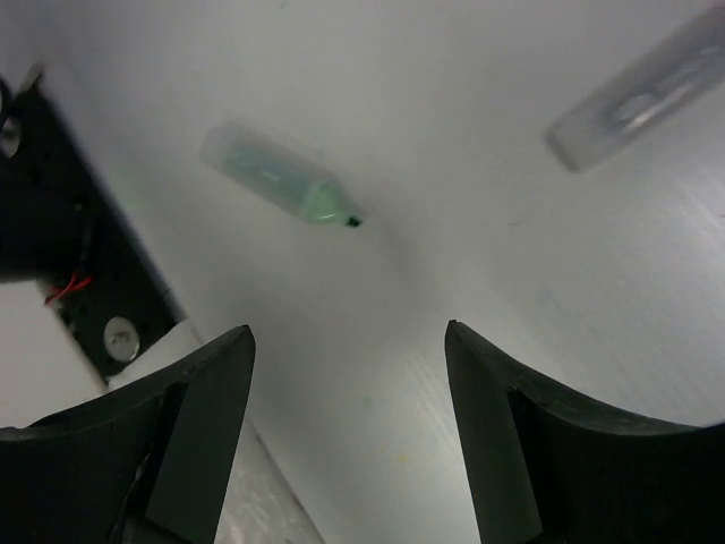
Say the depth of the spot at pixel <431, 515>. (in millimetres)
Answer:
Roughly 229 mm.
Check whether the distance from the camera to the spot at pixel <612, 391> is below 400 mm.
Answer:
yes
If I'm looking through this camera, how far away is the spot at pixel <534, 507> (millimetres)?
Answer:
74 mm, roughly.
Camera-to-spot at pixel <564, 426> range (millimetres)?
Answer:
It's about 65 mm away.
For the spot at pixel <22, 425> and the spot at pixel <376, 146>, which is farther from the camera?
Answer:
I think the spot at pixel <22, 425>.
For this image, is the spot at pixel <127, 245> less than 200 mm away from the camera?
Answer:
no
